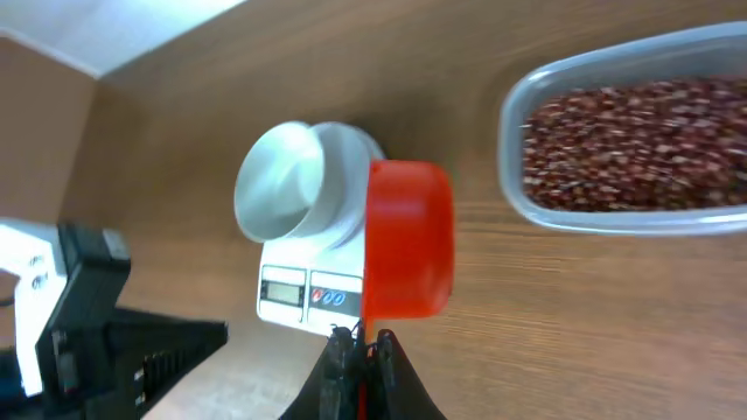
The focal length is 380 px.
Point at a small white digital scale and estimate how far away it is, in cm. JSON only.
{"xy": [309, 292], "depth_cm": 39.7}
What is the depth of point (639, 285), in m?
0.264
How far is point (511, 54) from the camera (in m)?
0.362
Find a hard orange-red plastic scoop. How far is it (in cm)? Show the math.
Location: (409, 275)
Edges: (365, 241), (453, 244)
Apparent size = √((453 − 365)² + (244 − 241)²) = 88 px
Actual size ≈ 2.3 cm
Depth = focal length × actual size / apparent size = 380 × 2.3 / 88 = 9.9 cm
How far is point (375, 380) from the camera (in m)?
0.068
